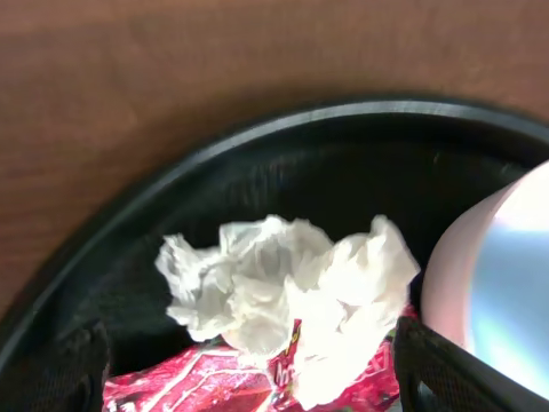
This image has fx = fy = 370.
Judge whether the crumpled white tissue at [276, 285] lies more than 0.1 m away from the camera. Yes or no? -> Yes.
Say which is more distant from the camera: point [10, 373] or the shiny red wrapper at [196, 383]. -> shiny red wrapper at [196, 383]
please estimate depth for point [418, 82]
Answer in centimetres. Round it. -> 20
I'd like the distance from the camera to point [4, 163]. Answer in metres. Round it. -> 0.15
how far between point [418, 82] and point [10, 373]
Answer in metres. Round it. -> 0.20
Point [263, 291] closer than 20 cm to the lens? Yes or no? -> Yes.
